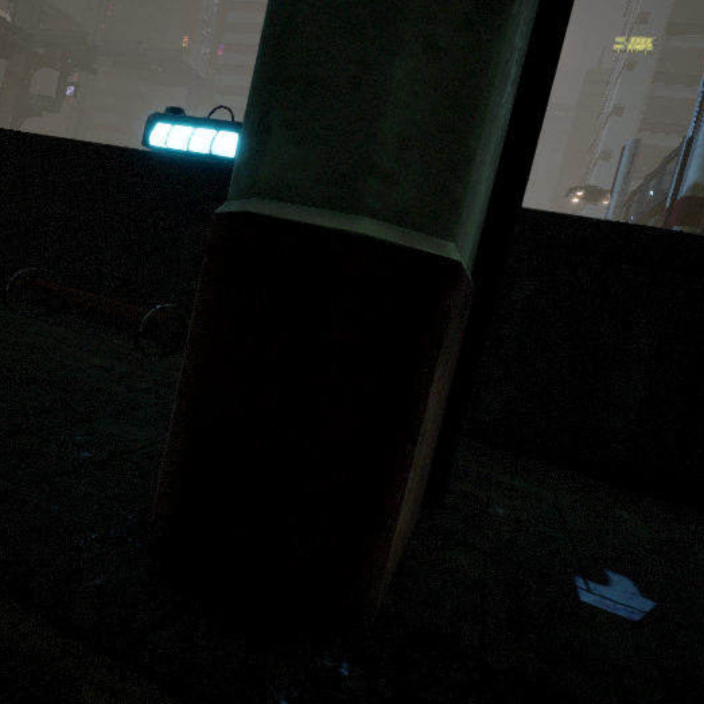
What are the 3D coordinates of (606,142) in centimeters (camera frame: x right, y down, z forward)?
(3421, -2845, 5546)

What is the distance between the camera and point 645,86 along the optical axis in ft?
174

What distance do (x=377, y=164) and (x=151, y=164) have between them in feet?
14.9

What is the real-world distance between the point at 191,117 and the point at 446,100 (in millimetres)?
4325

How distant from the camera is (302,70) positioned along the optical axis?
113cm

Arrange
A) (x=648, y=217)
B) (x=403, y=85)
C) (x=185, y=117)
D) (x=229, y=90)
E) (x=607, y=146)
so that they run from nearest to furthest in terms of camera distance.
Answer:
(x=403, y=85), (x=185, y=117), (x=648, y=217), (x=607, y=146), (x=229, y=90)

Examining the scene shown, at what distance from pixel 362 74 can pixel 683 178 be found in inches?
773

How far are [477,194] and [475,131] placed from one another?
0.92ft

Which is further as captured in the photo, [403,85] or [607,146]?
[607,146]

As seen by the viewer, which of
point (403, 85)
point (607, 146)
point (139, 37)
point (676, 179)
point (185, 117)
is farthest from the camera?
point (139, 37)

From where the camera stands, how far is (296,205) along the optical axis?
1157 mm

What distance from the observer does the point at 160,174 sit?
4.64 metres

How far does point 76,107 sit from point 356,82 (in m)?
82.2

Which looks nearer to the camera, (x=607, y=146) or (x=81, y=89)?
(x=607, y=146)

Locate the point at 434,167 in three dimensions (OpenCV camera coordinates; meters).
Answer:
(0.22, -0.50, 1.12)

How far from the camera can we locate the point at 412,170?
111cm

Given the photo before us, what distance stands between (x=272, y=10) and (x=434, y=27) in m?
0.55

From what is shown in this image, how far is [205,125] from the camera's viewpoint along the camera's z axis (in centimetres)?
445

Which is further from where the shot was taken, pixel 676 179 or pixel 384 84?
pixel 676 179

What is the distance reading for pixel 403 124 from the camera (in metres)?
1.08

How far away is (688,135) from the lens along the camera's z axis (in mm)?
15927

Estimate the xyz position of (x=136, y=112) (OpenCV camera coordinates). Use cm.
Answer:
(-3636, -4091, 7182)

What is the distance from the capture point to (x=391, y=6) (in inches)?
41.2
